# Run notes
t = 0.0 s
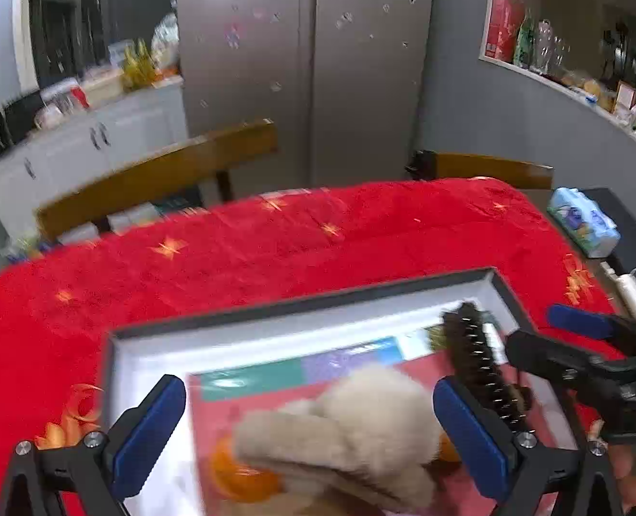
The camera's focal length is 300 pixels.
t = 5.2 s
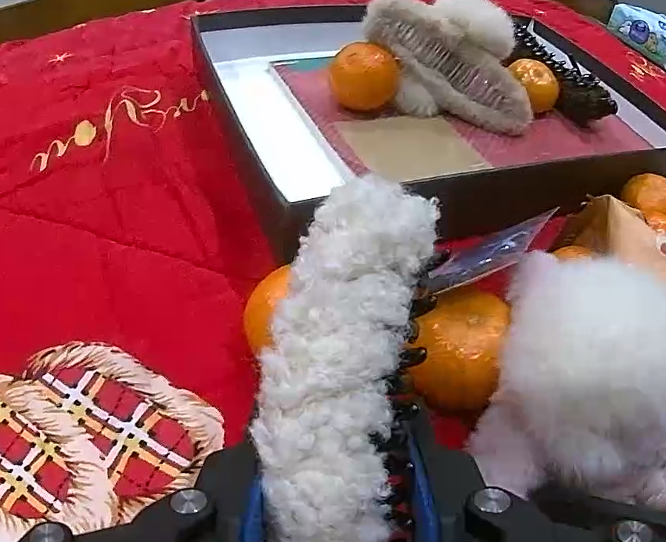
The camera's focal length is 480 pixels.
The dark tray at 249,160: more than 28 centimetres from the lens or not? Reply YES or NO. NO
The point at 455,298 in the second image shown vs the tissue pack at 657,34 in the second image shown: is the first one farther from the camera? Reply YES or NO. NO
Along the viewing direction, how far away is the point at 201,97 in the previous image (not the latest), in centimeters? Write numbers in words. Eighty-two centimetres
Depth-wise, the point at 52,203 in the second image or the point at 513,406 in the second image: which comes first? The point at 513,406 in the second image
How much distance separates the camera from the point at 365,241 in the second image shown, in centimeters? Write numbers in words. Ten centimetres
